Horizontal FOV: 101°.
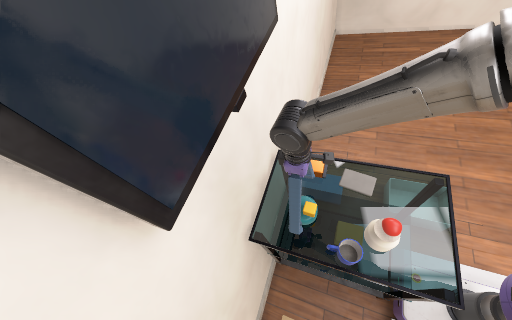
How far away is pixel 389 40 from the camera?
2.64 metres

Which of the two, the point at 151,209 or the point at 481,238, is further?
the point at 481,238

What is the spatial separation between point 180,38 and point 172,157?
166 millimetres

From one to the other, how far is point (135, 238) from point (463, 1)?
11.847 feet

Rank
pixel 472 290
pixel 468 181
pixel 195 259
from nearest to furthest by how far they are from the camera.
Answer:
pixel 195 259, pixel 472 290, pixel 468 181

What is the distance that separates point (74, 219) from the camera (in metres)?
0.28

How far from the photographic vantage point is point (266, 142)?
3.195 ft

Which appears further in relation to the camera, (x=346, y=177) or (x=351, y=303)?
(x=351, y=303)

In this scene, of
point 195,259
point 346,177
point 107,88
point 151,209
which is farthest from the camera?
point 346,177

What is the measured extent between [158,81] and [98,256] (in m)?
0.28

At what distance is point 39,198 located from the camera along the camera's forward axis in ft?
0.80

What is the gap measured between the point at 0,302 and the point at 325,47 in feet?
8.97

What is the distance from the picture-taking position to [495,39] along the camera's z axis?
196 millimetres

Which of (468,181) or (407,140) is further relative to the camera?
(407,140)

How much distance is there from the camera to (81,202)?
0.940 feet

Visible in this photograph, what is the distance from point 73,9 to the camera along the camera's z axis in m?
0.18

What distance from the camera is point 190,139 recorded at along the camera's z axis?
343mm

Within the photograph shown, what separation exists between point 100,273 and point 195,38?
0.39m

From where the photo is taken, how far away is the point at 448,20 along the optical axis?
2444 mm

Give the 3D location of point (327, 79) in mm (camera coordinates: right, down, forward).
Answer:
(853, -960, 2513)

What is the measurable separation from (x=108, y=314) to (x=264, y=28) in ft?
2.23

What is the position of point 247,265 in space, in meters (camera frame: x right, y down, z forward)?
(-0.041, 0.505, 1.009)

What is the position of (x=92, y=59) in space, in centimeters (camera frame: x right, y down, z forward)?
(-15.2, -9.3, 19.6)
